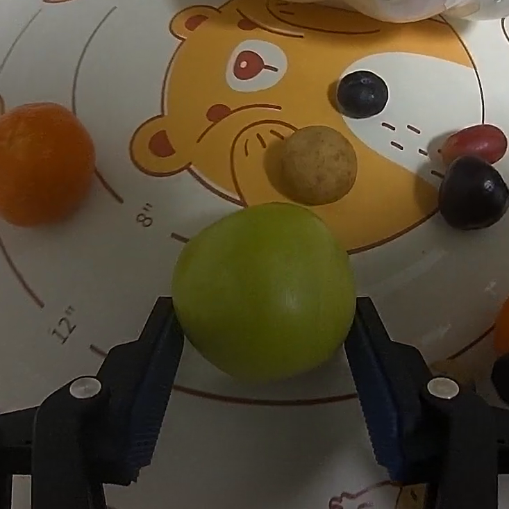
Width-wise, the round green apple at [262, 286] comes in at 4.5 cm.
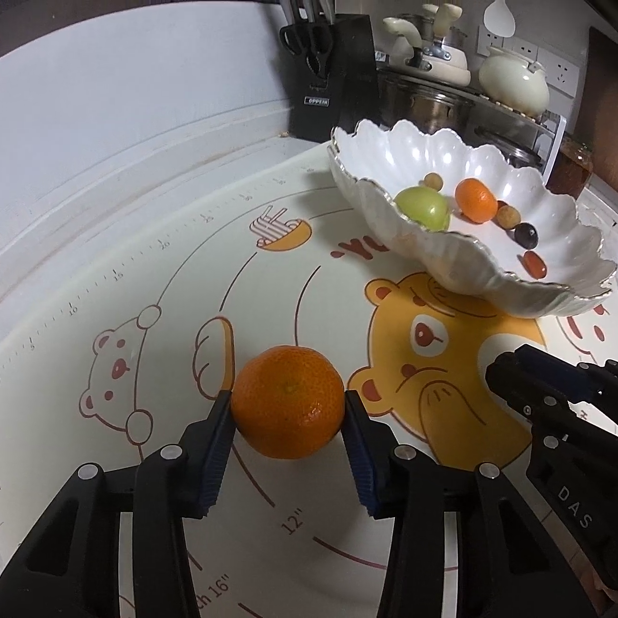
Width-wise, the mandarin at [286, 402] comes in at 4.2 cm.
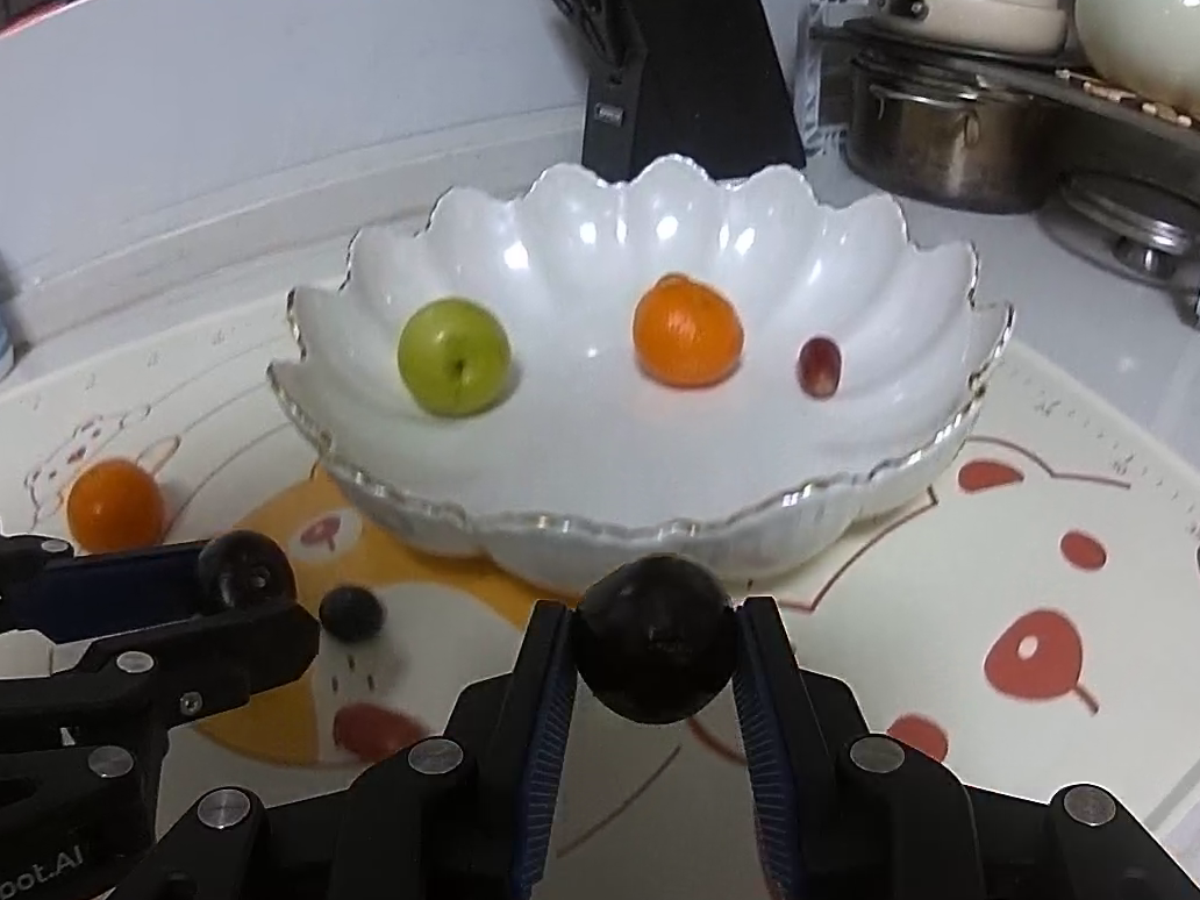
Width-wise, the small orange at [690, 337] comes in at 4.9 cm.
